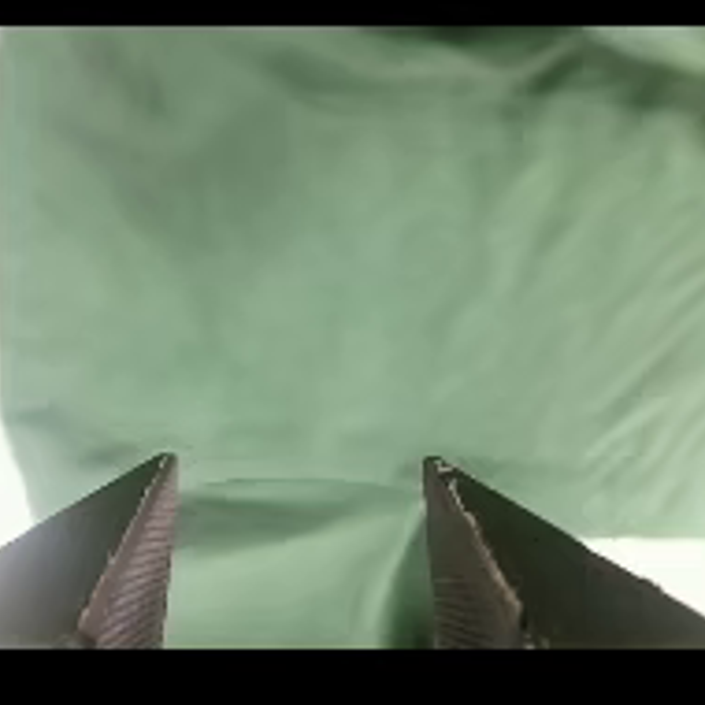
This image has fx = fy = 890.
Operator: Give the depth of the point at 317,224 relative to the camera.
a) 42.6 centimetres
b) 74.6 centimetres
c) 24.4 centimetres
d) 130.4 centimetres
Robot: c)
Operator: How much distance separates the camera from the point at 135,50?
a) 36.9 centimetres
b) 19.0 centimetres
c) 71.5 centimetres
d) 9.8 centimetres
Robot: b)
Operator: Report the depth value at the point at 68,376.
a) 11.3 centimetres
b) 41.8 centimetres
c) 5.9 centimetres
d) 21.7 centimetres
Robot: d)
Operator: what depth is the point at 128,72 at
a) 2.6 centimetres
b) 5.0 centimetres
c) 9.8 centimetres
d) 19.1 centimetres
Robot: d)
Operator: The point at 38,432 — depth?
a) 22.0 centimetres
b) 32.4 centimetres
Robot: a)
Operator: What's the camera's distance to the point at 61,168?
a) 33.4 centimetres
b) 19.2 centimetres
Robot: b)
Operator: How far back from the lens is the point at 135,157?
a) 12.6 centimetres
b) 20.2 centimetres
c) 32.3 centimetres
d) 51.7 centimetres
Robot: b)
